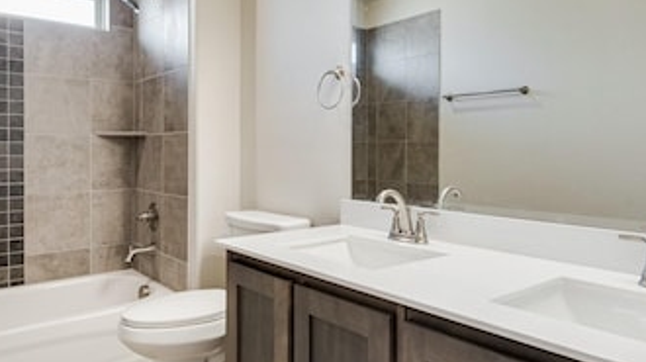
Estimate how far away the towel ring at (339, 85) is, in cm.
208.8
